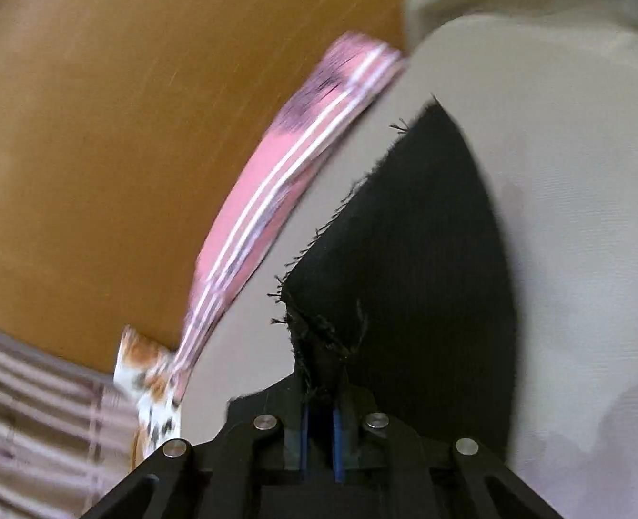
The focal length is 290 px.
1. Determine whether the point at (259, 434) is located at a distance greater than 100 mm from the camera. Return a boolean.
False
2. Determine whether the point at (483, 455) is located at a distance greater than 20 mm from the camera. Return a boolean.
True
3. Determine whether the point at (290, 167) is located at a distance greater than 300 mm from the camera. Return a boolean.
True
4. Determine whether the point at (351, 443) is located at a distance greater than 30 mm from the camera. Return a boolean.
True
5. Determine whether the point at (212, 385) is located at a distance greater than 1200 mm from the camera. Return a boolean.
False
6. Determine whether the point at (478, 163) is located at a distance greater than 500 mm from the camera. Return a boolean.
False
